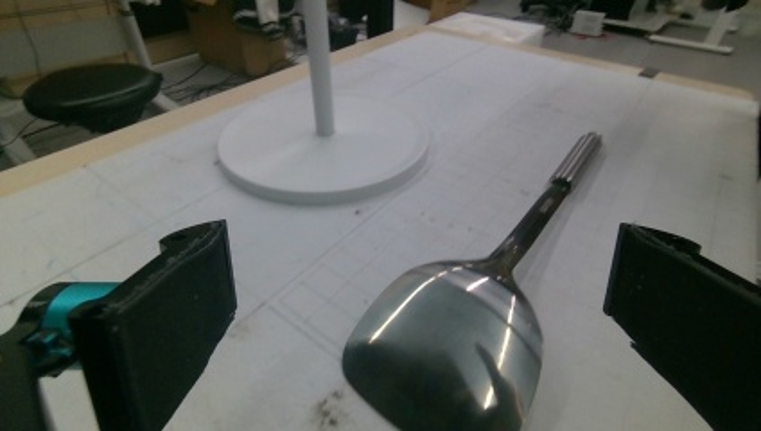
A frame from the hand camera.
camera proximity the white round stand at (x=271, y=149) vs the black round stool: The white round stand
